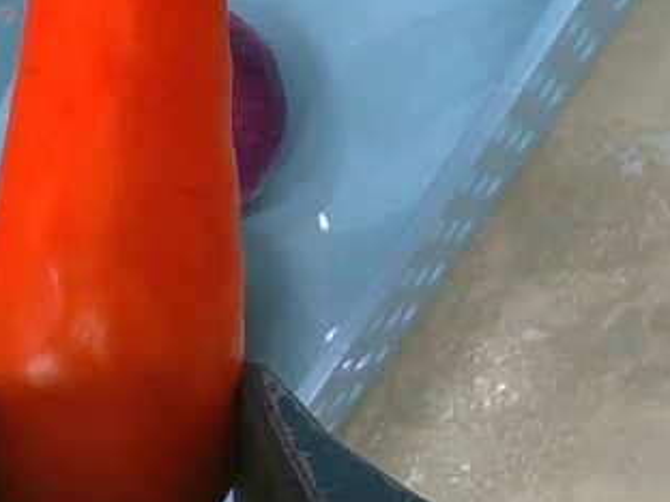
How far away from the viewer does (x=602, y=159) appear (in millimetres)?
285

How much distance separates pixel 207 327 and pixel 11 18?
265 millimetres

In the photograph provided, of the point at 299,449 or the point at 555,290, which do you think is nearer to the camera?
the point at 299,449

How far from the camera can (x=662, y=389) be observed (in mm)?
279

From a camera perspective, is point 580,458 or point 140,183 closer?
point 140,183

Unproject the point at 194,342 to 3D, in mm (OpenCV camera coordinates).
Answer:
(-19, 12, 124)

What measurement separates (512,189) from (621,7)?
0.06 metres

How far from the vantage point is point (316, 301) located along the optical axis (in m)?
0.32

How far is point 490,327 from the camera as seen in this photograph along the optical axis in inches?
11.67

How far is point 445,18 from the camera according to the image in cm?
29.9

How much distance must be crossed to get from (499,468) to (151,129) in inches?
7.99

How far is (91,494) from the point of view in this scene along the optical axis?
118mm

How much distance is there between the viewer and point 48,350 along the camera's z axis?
0.383 feet

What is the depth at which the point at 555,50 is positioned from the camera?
0.710 feet

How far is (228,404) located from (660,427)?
0.18 meters

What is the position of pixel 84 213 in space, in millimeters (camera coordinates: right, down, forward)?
(-34, -5, 121)

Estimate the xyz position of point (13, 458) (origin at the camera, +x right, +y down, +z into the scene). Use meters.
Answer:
(-0.043, 0.028, 0.118)

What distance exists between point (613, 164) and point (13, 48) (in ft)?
0.74

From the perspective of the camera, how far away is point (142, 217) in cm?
12.3
